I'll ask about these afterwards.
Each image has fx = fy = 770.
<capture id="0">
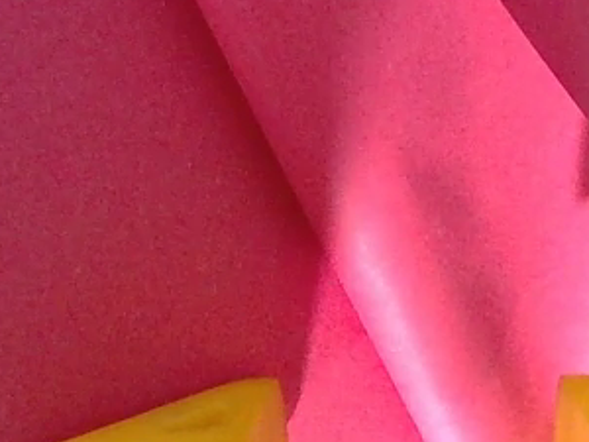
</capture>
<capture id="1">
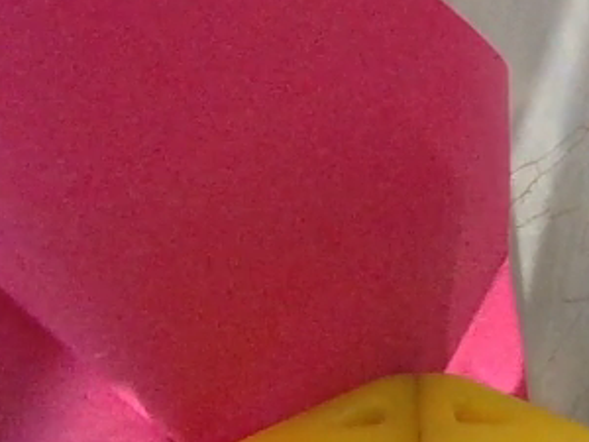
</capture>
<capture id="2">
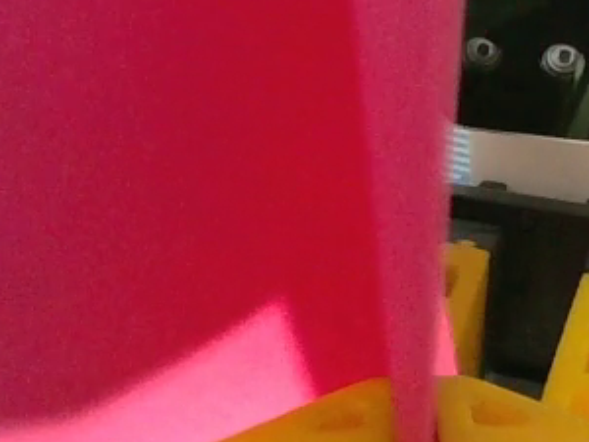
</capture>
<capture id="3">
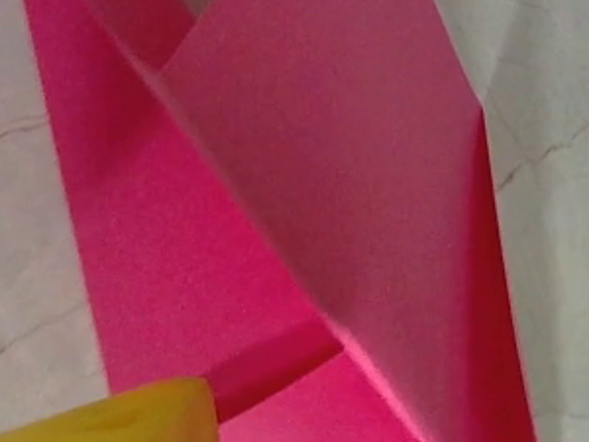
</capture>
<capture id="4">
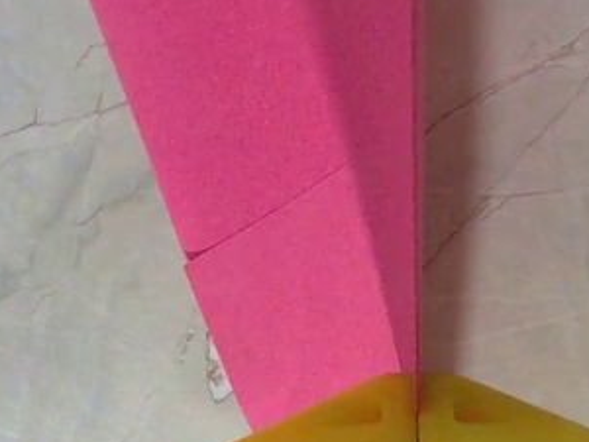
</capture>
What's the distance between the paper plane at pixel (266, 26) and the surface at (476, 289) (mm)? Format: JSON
{"result_mm": 55}

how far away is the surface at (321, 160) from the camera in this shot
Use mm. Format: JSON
{"result_mm": 127}

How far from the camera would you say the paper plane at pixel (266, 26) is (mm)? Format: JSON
{"result_mm": 127}

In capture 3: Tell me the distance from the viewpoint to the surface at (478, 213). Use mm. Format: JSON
{"result_mm": 180}

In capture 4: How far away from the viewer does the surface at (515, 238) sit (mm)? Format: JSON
{"result_mm": 120}

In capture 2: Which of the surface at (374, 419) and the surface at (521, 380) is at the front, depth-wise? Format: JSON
{"result": "surface at (374, 419)"}

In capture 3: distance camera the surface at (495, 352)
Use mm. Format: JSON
{"result_mm": 184}

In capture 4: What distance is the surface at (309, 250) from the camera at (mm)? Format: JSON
{"result_mm": 130}

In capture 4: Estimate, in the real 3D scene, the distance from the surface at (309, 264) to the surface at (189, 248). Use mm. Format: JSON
{"result_mm": 25}

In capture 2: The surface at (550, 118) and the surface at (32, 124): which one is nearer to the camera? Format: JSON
{"result": "surface at (32, 124)"}

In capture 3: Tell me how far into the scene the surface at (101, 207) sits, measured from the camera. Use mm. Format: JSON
{"result_mm": 124}

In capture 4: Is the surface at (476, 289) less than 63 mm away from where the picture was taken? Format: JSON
{"result": false}

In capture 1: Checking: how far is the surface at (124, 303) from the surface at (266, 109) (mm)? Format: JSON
{"result_mm": 21}

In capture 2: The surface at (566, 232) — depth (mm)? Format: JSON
{"result_mm": 176}

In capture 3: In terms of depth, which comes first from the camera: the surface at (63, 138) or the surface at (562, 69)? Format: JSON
{"result": "surface at (63, 138)"}

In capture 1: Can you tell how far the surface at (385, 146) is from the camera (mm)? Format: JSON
{"result_mm": 82}

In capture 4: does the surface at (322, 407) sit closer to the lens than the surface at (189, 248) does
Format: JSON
{"result": true}

